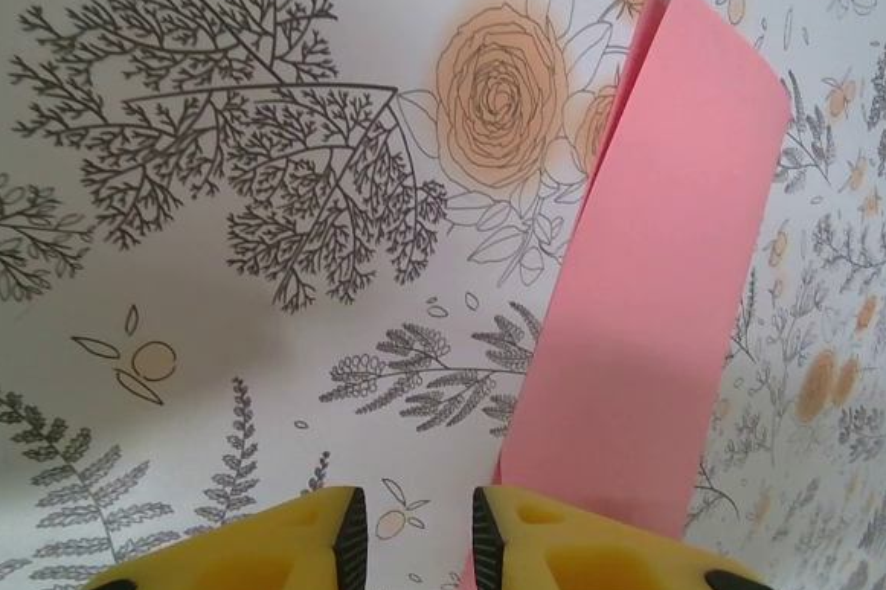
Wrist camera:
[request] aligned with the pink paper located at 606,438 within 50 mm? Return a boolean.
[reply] false
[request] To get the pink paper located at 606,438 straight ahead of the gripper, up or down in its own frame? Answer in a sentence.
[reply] For pointing at the pink paper located at 606,438, the required vertical shift in the gripper's frame is down.
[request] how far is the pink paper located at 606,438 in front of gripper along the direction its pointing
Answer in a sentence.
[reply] To be level with the pink paper located at 606,438, the gripper must still advance 82 mm.
